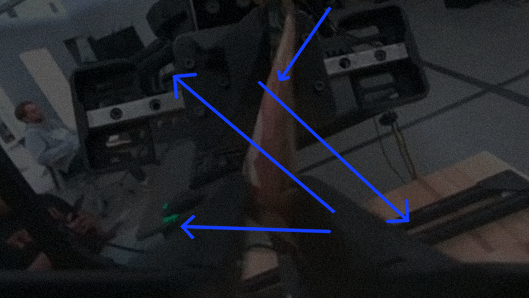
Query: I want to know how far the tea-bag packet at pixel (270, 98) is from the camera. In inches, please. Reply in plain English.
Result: I'd estimate 3.9 inches.
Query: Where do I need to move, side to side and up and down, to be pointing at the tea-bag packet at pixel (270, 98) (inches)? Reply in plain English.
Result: Move 0.1 inches left and 1.1 inches up.
